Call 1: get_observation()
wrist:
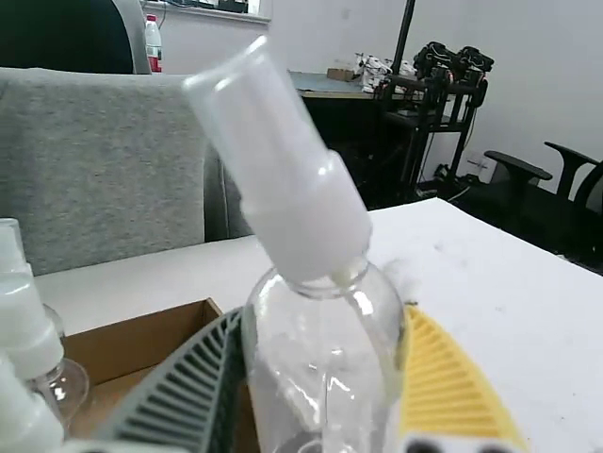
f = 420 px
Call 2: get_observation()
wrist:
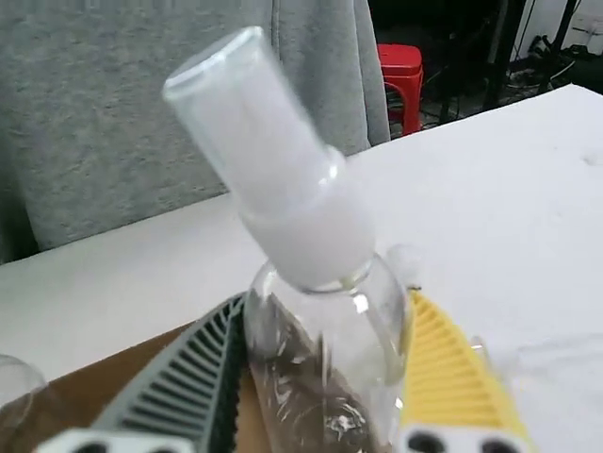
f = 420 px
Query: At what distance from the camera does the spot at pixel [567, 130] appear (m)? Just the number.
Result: 0.543
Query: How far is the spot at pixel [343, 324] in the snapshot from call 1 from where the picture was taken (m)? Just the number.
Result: 0.143
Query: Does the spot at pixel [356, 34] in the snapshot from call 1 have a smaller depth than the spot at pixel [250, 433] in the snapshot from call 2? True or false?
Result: false
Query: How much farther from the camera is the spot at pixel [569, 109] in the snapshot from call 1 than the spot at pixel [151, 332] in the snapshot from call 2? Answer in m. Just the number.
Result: 1.808
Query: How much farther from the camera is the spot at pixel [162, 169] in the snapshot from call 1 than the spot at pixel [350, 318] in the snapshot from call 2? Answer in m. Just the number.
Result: 0.395
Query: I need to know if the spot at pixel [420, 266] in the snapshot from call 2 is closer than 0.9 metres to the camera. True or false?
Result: true
